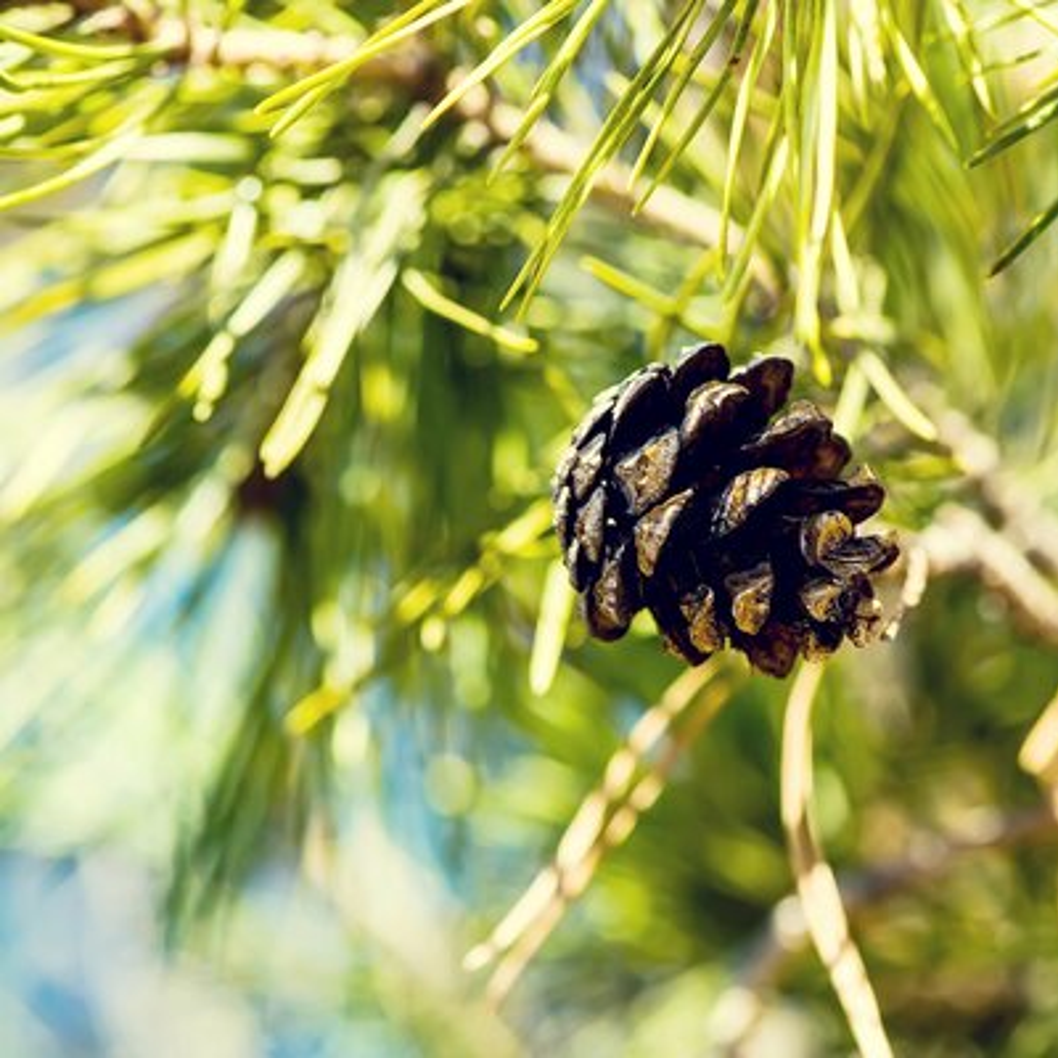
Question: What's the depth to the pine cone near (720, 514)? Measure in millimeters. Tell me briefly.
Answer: About 316mm from the camera.

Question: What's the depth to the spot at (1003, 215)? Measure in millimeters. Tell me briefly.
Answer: About 426mm from the camera.

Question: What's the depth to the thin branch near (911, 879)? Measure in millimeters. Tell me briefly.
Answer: About 434mm from the camera.

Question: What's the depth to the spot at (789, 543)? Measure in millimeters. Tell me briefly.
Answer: About 314mm from the camera.

